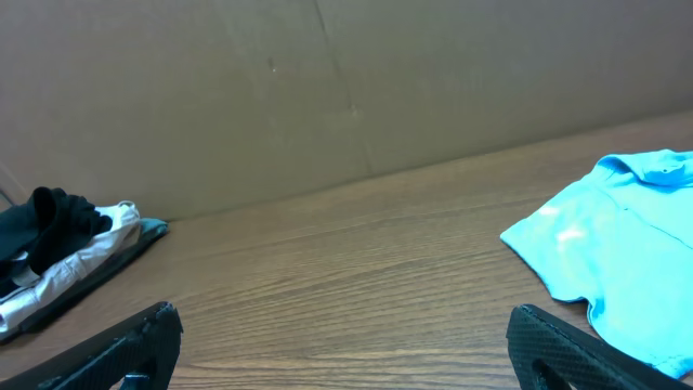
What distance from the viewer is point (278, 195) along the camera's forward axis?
2.310ft

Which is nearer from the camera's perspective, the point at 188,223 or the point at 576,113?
the point at 576,113

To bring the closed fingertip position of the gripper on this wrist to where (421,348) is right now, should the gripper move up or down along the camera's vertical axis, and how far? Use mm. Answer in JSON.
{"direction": "down", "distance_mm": 99}

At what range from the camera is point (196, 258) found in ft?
1.937

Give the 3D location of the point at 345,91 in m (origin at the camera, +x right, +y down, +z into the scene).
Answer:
(0.004, -0.168, 0.578)

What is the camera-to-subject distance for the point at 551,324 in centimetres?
7.8

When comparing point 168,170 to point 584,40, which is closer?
point 584,40

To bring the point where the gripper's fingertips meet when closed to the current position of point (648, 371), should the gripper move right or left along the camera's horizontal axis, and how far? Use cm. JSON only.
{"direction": "right", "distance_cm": 5.2}

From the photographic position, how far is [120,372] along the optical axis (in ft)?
0.233

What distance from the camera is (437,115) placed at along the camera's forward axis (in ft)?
1.899

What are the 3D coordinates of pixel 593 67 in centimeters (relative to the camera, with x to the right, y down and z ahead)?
(36.9, -18.6, 51.3)

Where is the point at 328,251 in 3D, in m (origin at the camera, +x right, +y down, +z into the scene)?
(-0.020, 0.080, 0.482)

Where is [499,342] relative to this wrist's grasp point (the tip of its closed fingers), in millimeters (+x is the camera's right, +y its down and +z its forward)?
(128, 87, 190)

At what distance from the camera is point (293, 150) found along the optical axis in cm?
64.7

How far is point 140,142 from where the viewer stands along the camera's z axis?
687 mm

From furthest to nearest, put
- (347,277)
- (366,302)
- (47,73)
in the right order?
(47,73) → (347,277) → (366,302)

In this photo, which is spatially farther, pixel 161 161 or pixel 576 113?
pixel 161 161

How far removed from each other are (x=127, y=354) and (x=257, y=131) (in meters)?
0.593

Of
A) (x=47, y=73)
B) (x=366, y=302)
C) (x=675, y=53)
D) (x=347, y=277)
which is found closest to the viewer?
(x=366, y=302)

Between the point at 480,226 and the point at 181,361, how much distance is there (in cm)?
37.4

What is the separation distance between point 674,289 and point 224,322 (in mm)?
435

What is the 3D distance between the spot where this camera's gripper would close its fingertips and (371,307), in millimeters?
285

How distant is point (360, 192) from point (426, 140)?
5.70 inches

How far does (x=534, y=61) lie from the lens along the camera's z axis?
0.518 m

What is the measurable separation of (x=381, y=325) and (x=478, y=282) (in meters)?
0.106

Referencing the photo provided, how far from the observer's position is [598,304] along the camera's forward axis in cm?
28.5

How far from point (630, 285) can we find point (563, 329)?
29.6cm
